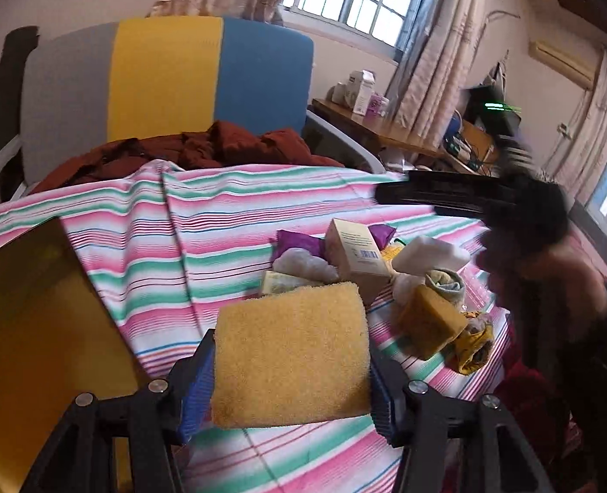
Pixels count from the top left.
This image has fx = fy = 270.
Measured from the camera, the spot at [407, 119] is 144.6 centimeters away.
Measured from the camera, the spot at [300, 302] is 11.2 centimeters away.
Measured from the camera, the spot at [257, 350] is 9.9 centimeters away.
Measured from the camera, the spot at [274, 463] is 14.9 centimeters away.
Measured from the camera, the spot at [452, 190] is 16.8 centimeters away.
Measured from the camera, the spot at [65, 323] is 17.2 centimeters away.
